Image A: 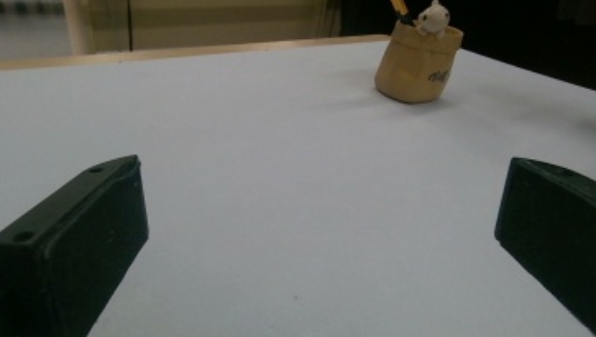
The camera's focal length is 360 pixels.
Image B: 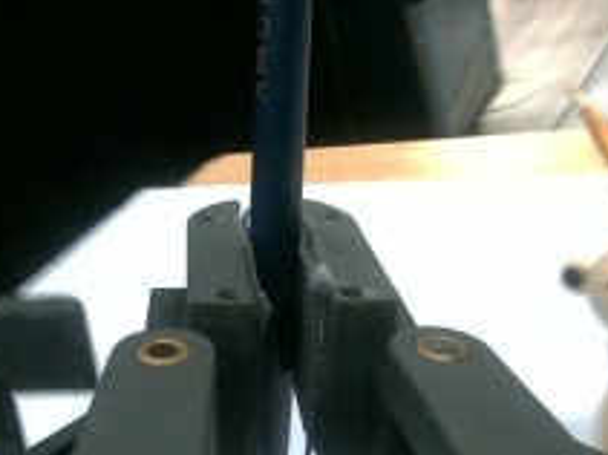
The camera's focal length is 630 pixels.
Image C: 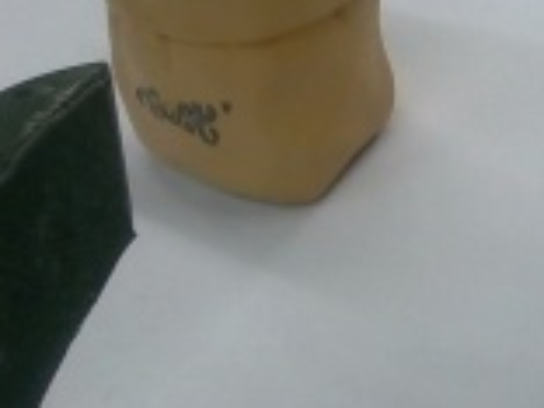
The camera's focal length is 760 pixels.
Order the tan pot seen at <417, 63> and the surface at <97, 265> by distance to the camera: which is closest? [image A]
surface at <97, 265>
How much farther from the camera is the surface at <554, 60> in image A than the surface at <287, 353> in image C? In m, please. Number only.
0.764
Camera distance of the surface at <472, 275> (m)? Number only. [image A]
0.202
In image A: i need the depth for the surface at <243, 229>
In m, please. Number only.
0.204
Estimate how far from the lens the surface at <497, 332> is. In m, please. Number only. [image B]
0.298
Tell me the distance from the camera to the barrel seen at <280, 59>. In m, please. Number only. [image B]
0.093
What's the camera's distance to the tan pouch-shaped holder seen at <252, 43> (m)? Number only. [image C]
0.191
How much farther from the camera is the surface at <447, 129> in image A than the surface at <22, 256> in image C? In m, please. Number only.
0.286
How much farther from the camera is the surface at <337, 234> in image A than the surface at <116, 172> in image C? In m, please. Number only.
0.118
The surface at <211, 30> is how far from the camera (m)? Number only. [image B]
1.431
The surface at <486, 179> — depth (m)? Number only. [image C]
0.221
